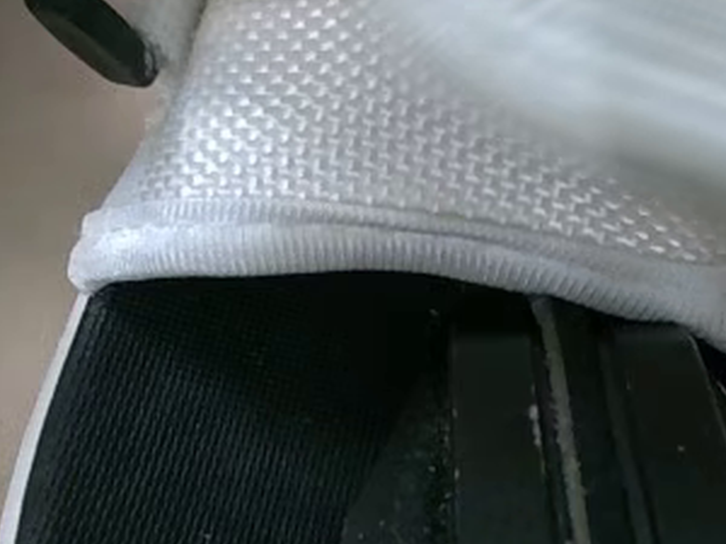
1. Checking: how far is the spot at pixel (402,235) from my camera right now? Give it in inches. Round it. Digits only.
3
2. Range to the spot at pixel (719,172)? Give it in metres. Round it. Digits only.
0.07
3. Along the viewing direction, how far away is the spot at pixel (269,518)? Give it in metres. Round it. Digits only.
0.09
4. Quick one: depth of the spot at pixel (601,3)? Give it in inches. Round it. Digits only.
3
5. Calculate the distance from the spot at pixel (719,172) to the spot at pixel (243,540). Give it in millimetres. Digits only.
55
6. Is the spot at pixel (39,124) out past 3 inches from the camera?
yes
